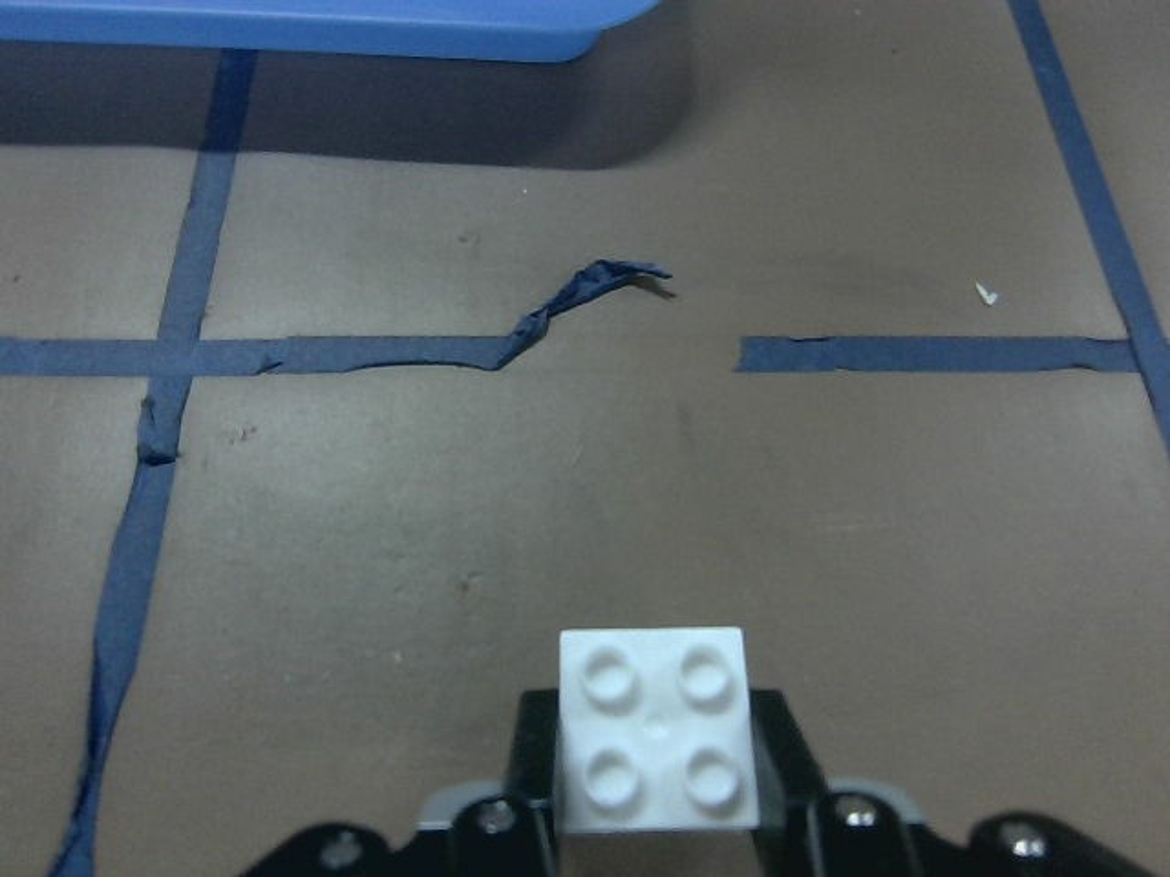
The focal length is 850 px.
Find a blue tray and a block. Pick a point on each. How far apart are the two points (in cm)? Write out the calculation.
Blue tray: pixel (421, 28), depth ≈ 20.8 cm
Block: pixel (655, 757), depth ≈ 13.9 cm
Gap in the image plane ≈ 16.2 cm
Depth gap = 20.8 - 13.9 = 6.9 cm
Straight-line distance = √(gap in the image plane² + depth gap²) = √(16.2² + 6.9²) = 17.6 cm
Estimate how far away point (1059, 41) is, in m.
0.26
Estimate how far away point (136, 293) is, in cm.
21.0
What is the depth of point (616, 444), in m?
0.20
